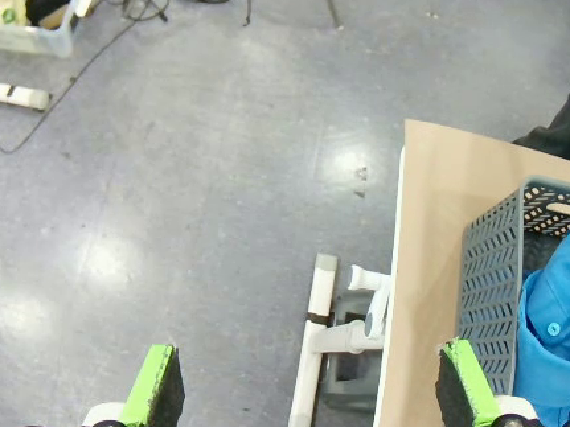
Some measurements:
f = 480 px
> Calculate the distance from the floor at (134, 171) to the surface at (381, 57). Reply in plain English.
My estimate is 0.92 metres.
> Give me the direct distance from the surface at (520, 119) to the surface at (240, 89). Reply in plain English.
Roughly 1.03 metres in a straight line.
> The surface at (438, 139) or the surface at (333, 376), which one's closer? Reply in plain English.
That's the surface at (438, 139).
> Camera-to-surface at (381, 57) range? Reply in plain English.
The surface at (381, 57) sits about 1.60 metres away.
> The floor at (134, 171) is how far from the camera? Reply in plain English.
1.37 metres, roughly.
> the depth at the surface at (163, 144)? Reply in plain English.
It's about 1.40 metres away.
